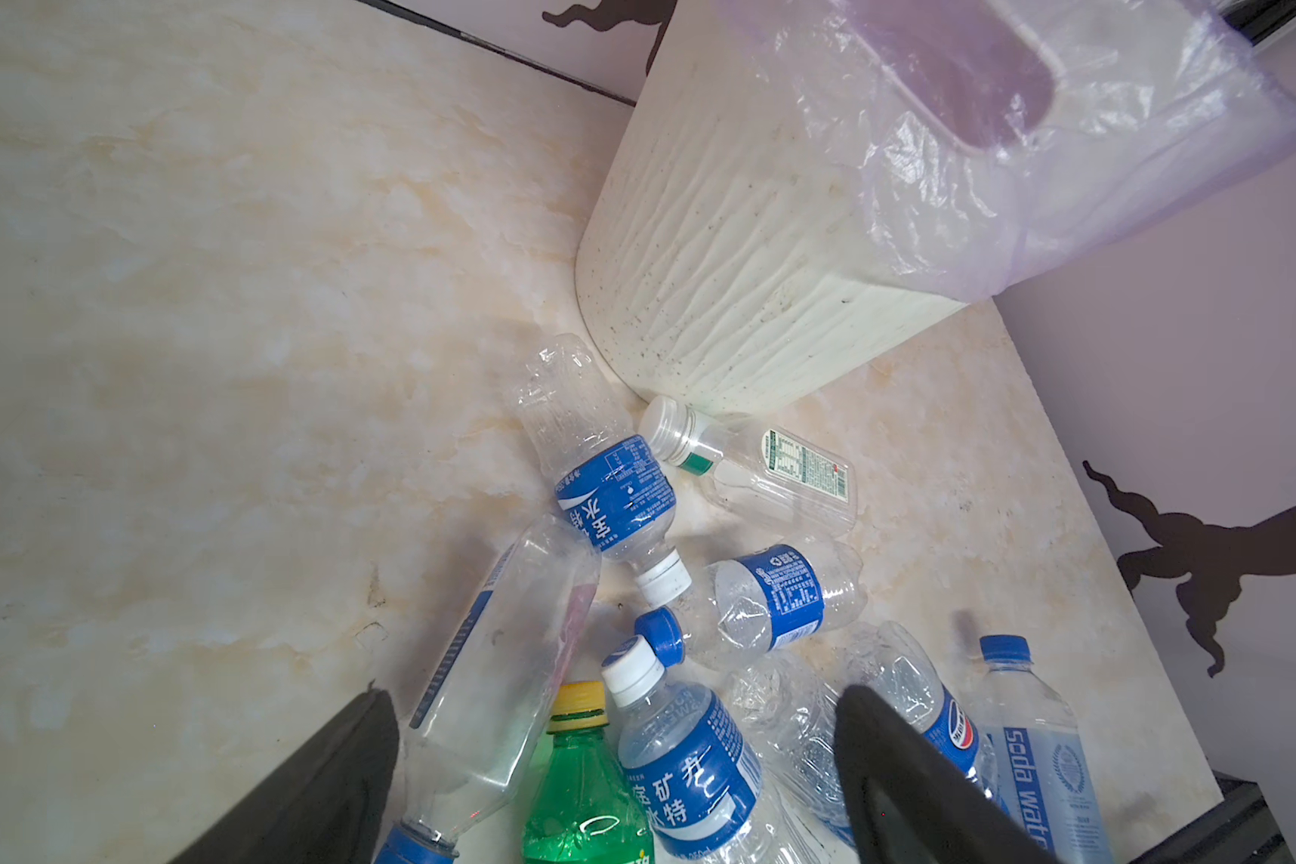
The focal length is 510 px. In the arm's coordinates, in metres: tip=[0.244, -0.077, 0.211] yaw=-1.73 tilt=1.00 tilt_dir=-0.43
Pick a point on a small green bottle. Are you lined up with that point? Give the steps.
Small green bottle: pixel (590, 835)
Where the gripper would land, going straight down: (464, 721)
Offset right in the image ~ 0.062 m
Offset up in the image ~ -0.043 m
Image right, in the arm's axes = (cos(yaw), sin(yaw)) = (cos(-1.73), sin(-1.73)) = (-0.159, -0.987)
Image up, in the arm's axes = (-sin(yaw), cos(yaw)) = (0.987, -0.159)
Move = offset right * image right + offset up * image up = 0.062 * (-0.159, -0.987) + (-0.043) * (0.987, -0.159) = (-0.052, -0.054) m
New position = tip + move = (0.244, -0.077) + (-0.052, -0.054) = (0.192, -0.131) m
Distance to move = sqrt((-0.052)**2 + (-0.054)**2) = 0.075 m
Lined up (within 0.02 m)? 0.075 >= 0.02, so no
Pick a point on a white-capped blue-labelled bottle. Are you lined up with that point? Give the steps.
White-capped blue-labelled bottle: pixel (615, 492)
Where the gripper would land, going straight down: (464, 721)
Offset right in the image ~ 0.068 m
Offset up in the image ~ 0.106 m
Image right, in the arm's axes = (cos(yaw), sin(yaw)) = (cos(-1.73), sin(-1.73)) = (-0.159, -0.987)
Image up, in the arm's axes = (-sin(yaw), cos(yaw)) = (0.987, -0.159)
Move = offset right * image right + offset up * image up = 0.068 * (-0.159, -0.987) + 0.106 * (0.987, -0.159) = (0.094, -0.084) m
New position = tip + move = (0.244, -0.077) + (0.094, -0.084) = (0.338, -0.161) m
Distance to move = sqrt(0.094**2 + (-0.084)**2) = 0.126 m
Lined up (within 0.02 m)? 0.126 >= 0.02, so no
